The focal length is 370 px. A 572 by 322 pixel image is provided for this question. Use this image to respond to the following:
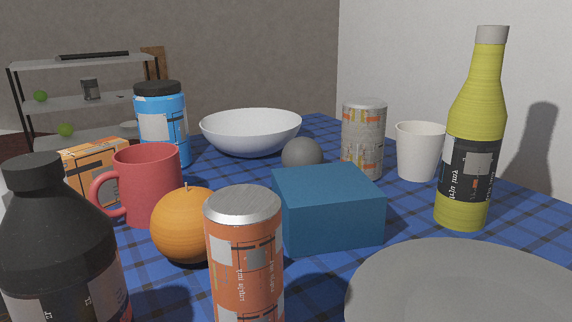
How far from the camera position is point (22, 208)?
211 mm

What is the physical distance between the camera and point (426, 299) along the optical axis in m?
0.337

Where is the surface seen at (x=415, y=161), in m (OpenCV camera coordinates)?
(0.195, 0.001, 0.555)

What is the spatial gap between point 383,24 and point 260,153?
41.0cm

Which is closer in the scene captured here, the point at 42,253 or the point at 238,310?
the point at 42,253

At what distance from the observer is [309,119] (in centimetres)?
91.0

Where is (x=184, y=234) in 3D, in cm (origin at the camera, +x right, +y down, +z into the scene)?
(-9.8, 7.0, 35.7)

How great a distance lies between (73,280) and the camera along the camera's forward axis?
218mm

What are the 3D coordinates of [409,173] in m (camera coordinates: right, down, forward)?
(0.190, 0.019, 0.569)

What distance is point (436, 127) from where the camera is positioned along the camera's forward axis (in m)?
0.582

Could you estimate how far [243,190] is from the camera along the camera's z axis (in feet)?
0.847

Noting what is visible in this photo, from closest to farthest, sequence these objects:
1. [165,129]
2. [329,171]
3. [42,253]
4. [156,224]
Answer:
[42,253] → [156,224] → [329,171] → [165,129]

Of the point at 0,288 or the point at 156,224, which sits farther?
the point at 156,224

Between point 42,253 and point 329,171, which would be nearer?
point 42,253

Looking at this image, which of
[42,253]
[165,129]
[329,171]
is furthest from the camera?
[165,129]

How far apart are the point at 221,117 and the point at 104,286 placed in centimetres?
54.7

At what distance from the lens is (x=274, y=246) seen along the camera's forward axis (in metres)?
0.243

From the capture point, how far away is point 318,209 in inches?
15.19

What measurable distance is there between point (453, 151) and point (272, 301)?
0.280 meters

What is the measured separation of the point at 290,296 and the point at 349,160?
0.265 metres

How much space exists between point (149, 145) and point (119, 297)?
0.283 metres

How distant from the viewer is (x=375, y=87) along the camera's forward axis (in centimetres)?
86.3

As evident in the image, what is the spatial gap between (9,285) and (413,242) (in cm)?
35.1
